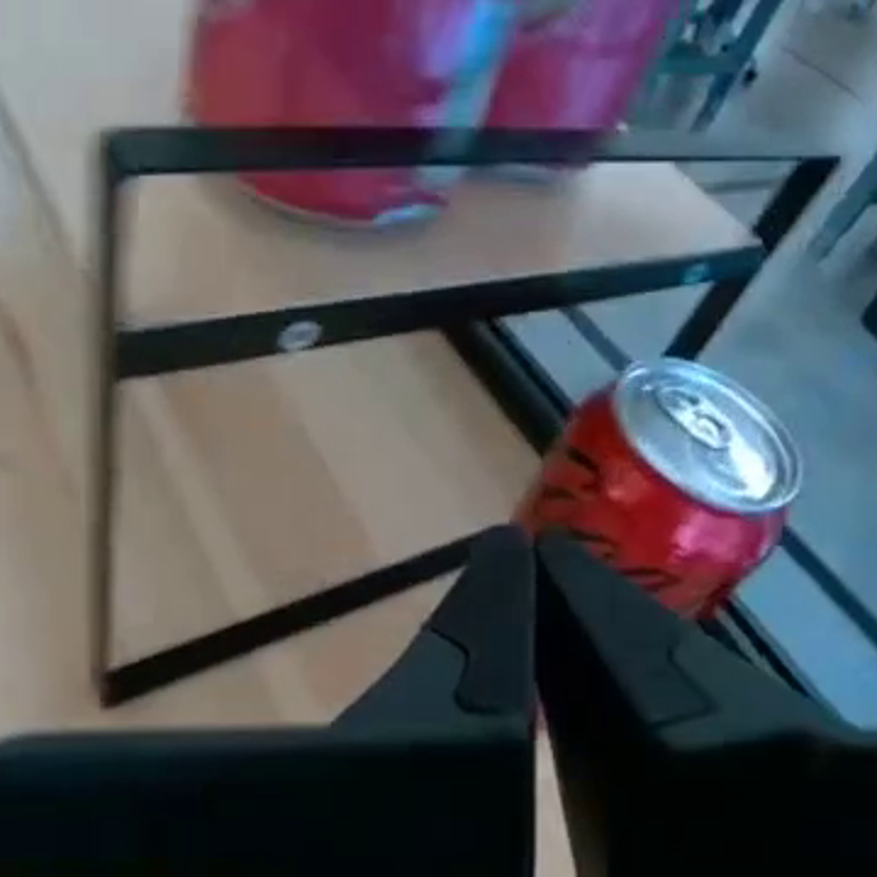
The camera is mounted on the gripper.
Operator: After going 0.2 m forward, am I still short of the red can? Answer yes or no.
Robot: no
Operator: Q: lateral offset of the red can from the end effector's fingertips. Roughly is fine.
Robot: right 0.04 m
